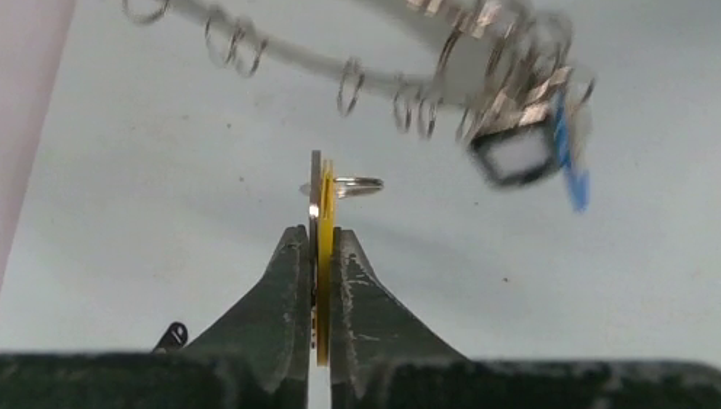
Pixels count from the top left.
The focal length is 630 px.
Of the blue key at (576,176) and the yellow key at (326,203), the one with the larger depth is the blue key.
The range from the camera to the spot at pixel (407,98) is 43.3 cm.
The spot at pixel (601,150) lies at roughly 37.1 cm from the camera.
